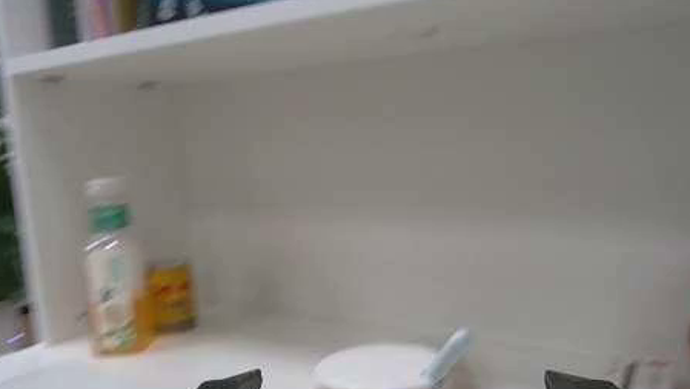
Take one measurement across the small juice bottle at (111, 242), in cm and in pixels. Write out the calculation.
Actual span: about 19.9 cm
Endpoints: (105, 179), (123, 352)
Apparent span = sqrt((123 - 105)^2 + (352 - 179)^2) = 174 px
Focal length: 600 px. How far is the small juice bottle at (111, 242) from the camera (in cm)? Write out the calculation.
Depth = focal length * actual span / apparent span = 600 * 19.9 / 174 = 68.6 cm
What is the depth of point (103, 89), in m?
0.78
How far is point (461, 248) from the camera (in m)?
0.69
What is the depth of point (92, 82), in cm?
76.3
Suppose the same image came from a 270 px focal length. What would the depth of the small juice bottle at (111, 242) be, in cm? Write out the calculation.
Depth = focal length * actual span / apparent span = 270 * 19.9 / 174 = 30.9 cm
